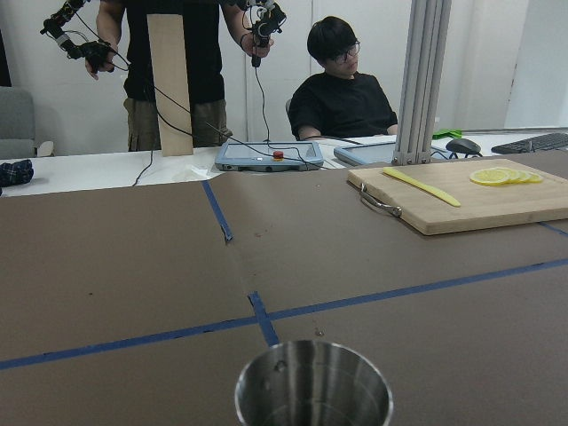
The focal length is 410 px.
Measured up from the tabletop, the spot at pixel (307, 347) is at 5 in.
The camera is 9 in above the tabletop.
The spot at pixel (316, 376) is 4 in above the tabletop.
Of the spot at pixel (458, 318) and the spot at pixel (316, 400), the spot at pixel (316, 400) is higher.
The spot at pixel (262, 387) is 4 in above the tabletop.
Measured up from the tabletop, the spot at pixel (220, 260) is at 0 in.
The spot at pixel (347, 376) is 4 in above the tabletop.
